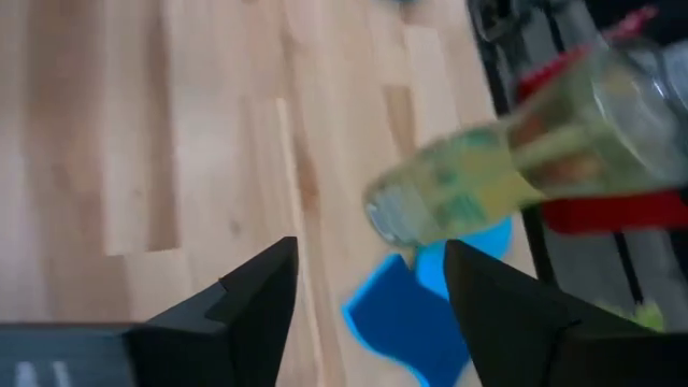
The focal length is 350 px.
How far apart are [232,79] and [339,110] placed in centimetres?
9.1

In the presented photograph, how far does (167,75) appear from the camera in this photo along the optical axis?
0.260 metres

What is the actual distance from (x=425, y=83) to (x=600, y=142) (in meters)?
0.238

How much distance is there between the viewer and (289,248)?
0.311 ft

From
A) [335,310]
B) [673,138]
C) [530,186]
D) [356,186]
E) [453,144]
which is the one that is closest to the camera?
[673,138]

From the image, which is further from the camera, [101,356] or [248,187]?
[248,187]

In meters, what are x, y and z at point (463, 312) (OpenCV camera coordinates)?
(0.031, 0.031, 0.093)

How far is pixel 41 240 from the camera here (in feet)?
0.687

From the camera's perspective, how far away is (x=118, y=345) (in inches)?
1.36

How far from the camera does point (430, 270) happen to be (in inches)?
11.40

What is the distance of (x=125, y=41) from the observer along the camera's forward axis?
254 mm

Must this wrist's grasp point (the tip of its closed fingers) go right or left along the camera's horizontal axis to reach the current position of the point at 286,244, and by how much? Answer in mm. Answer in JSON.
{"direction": "left", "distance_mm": 27}

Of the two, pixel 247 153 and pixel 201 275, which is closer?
pixel 201 275

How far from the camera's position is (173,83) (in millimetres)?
260

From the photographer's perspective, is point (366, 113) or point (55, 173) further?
point (366, 113)

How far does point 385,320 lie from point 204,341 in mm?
231

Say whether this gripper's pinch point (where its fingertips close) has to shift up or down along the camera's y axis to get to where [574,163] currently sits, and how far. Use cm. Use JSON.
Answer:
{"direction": "up", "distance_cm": 3.3}

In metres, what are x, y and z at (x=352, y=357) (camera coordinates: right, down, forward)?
(0.004, 0.122, 0.261)

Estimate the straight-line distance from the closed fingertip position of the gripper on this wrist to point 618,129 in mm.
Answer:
102

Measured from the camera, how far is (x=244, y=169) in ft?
0.869

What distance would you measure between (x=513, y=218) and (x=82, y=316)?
0.364 metres

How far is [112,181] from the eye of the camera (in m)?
0.231

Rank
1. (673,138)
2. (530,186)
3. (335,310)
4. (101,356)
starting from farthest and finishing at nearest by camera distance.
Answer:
1. (335,310)
2. (530,186)
3. (673,138)
4. (101,356)

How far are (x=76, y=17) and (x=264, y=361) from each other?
29.4 centimetres

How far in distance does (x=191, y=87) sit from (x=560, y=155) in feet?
0.815

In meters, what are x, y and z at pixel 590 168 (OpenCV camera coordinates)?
(0.100, -0.011, 0.141)

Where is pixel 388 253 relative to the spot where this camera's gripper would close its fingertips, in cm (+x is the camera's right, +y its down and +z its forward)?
(2.5, 2.9, 18.3)
